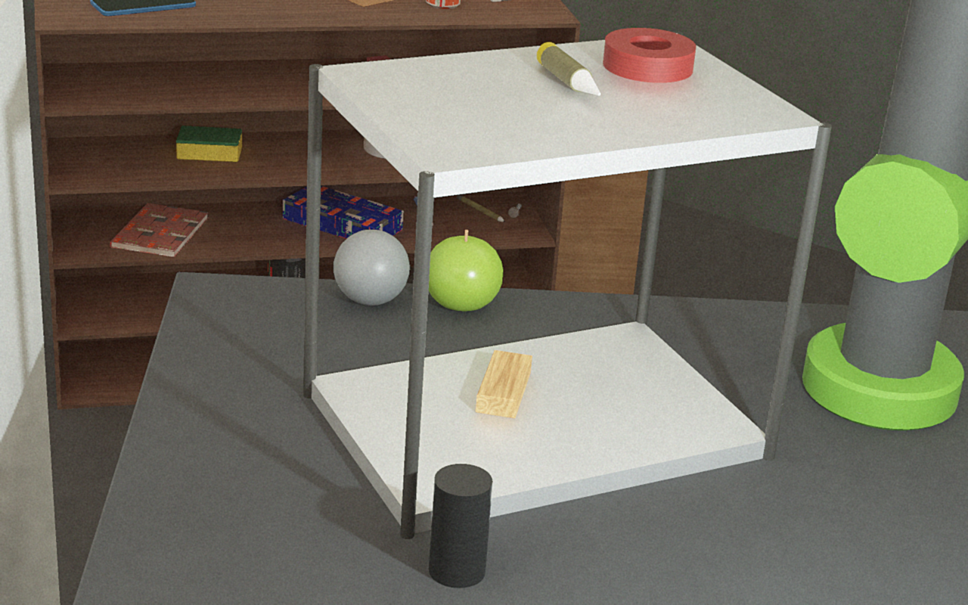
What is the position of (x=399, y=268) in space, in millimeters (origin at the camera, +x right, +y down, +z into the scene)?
(-73, -30, 1473)

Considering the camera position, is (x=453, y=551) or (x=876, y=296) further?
(x=876, y=296)

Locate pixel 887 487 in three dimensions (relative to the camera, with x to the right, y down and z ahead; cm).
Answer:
(30.9, 14.1, 129.5)

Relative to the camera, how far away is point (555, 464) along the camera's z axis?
4.141ft

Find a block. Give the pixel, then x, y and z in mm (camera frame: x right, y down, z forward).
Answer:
(504,384), at (16, 64, 1329)

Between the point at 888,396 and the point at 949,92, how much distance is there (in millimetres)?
251

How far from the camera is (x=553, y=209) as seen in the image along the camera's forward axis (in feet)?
10.06

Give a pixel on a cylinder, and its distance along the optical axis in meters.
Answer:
(460, 525), 1.125 meters

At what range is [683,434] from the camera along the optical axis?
131.2 centimetres

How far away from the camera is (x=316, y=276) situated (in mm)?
1306

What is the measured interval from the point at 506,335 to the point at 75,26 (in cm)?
147.5

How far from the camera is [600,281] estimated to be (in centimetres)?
339.0

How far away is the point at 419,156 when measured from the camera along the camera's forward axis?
109.5 cm

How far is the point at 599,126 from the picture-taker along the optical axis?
1163 millimetres

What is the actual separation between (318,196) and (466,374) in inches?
7.95

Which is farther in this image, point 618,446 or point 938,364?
point 938,364

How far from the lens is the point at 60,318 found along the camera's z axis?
2.98m

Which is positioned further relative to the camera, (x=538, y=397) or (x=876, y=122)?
(x=876, y=122)

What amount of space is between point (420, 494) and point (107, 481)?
5.567 ft
